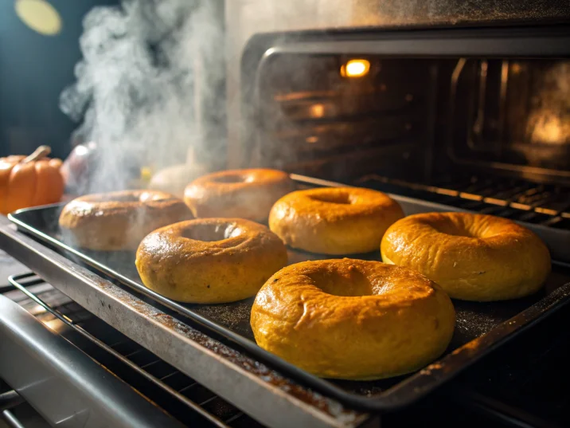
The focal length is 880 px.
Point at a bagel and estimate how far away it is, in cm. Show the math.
Location: (353, 319)
Endpoints: (252, 312), (453, 325)
Span in pixels = √((453 - 252)² + (325 - 312)²) = 201 px
Actual span ≈ 10.8 cm
Distance from the camera = focal length × actual span / span in pixels = 880 × 10.8 / 201 = 47.3 cm
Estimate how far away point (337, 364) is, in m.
0.460
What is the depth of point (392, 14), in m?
0.613
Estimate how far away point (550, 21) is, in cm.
52.6
